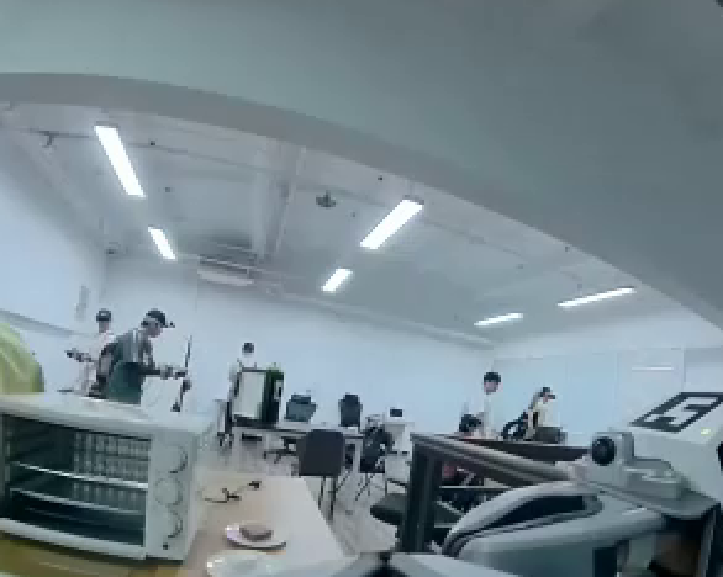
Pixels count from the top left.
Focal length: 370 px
Q: Please verify whether the lens is less than 2 m from the spot at (161, 154). Format: JSON
A: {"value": false}
Q: Not the pixel distance, the real one: how far is the spot at (80, 124) from the spot at (161, 154)? Use meters. Format: JSON
A: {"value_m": 0.87}
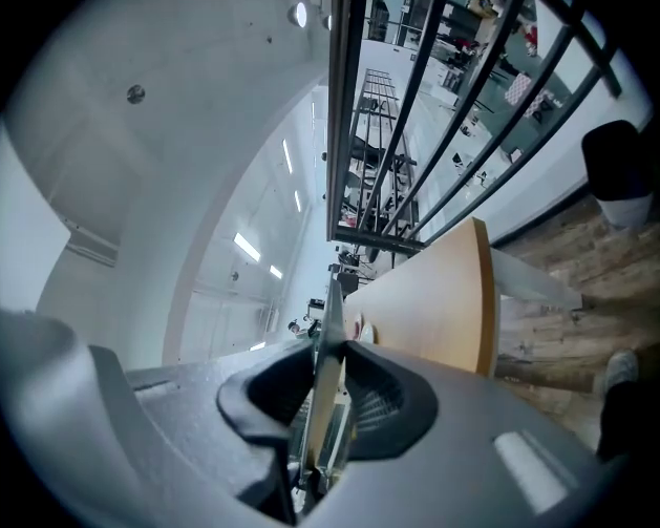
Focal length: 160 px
Q: Please verify whether the lens is less than 5 m from the spot at (218, 322). Format: JSON
A: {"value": true}
Q: Not the pixel distance, the real one: how far is the spot at (462, 177) from the spot at (190, 326)? Use meters. Format: JSON
A: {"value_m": 4.11}
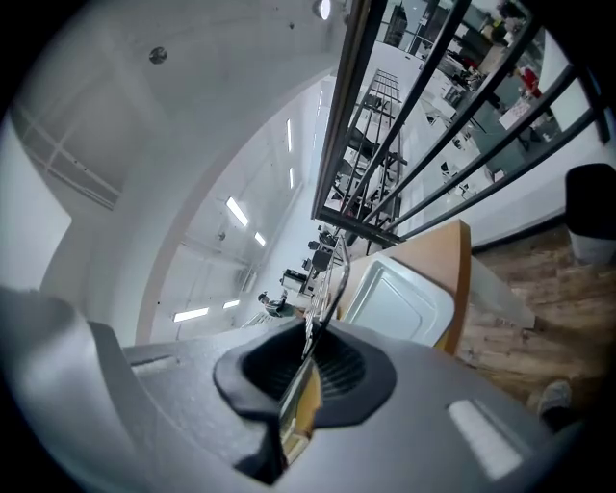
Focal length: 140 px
Q: Please verify whether the lens is less than 4 m from the spot at (196, 252). Format: JSON
A: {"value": true}
Q: Not the pixel distance, the real one: how far is the spot at (215, 268) from the spot at (196, 252)? Use meters. Format: JSON
A: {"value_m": 0.96}
